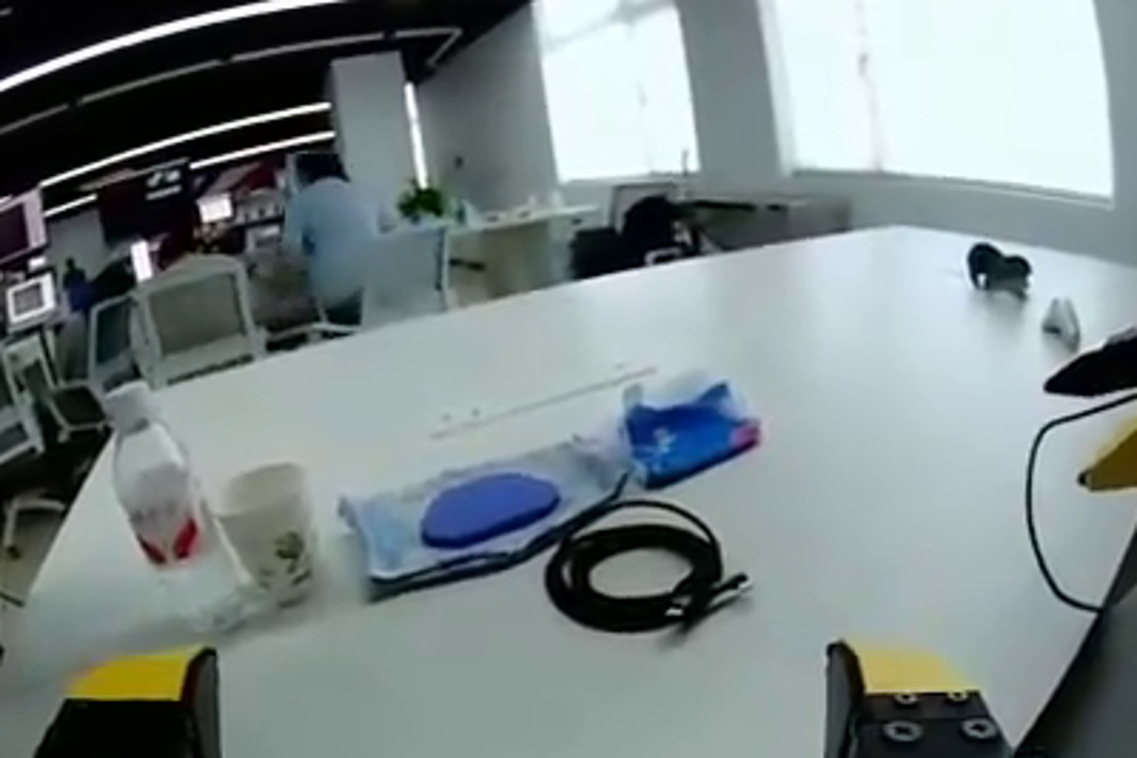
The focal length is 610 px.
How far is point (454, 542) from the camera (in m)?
0.43
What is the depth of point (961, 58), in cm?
164.0
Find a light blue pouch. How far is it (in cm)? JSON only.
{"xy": [474, 517], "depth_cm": 45.0}
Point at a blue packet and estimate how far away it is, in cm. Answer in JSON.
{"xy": [688, 431], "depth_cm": 52.8}
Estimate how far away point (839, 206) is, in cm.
244.6
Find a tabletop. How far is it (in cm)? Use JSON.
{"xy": [873, 411], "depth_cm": 52.6}
